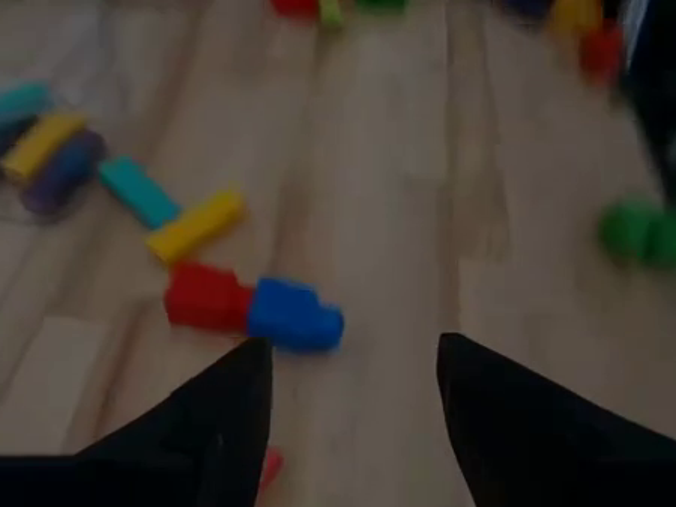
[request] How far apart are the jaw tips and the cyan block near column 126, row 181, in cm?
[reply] 30.5
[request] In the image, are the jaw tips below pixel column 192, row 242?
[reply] yes
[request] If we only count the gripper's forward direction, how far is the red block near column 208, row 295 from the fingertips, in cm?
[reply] 17.8
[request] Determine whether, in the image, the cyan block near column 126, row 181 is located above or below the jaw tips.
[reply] above
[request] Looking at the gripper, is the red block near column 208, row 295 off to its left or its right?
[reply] left
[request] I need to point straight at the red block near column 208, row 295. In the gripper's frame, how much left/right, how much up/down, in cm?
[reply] left: 7.6 and down: 5.7
